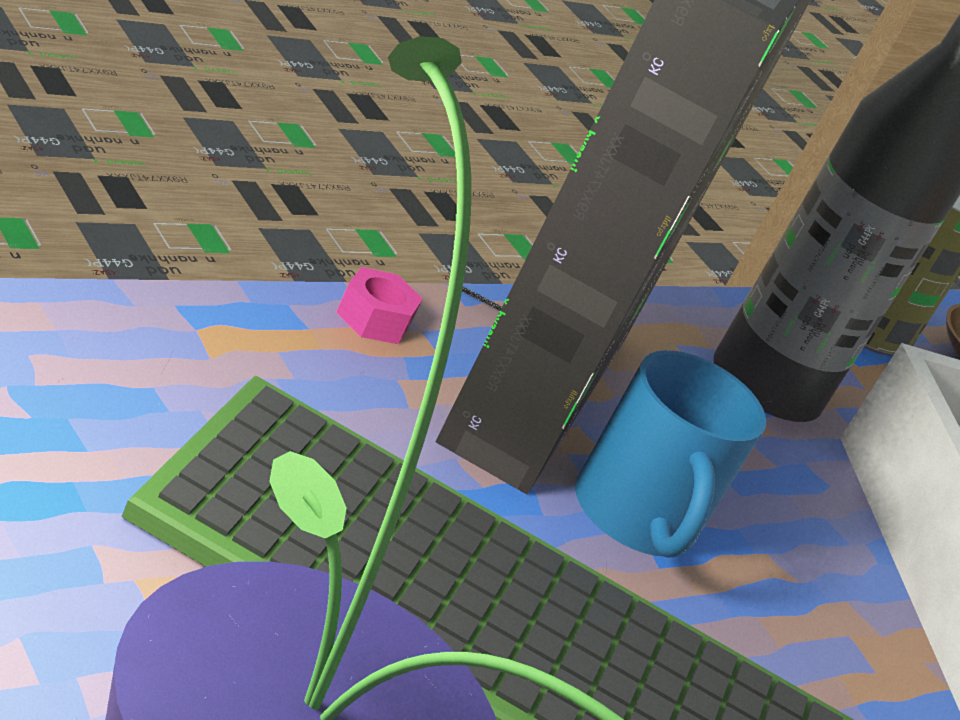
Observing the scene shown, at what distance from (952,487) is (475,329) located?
0.279 metres

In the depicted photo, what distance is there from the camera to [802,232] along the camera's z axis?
107.3 cm

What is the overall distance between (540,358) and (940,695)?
0.899ft

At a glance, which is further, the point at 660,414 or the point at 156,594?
the point at 660,414

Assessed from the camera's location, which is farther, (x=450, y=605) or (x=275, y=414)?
(x=275, y=414)

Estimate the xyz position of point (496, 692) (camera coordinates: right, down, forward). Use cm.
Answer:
(0.7, 14.4, 79.6)

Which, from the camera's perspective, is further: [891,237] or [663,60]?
[891,237]

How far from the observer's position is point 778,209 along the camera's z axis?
256.4cm

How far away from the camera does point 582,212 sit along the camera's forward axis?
0.870 meters

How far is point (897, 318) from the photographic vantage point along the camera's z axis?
1218mm

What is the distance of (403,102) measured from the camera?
11.104 ft

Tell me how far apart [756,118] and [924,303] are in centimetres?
286.5

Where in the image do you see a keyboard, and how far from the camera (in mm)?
(453, 573), 846 mm

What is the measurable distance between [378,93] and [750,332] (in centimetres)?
234.1

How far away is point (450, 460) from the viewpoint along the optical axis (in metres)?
0.945

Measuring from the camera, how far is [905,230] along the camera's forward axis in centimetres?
104.3

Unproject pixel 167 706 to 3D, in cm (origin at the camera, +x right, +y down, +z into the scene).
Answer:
(-9.6, 10.7, 56.9)

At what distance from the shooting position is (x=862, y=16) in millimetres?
4912
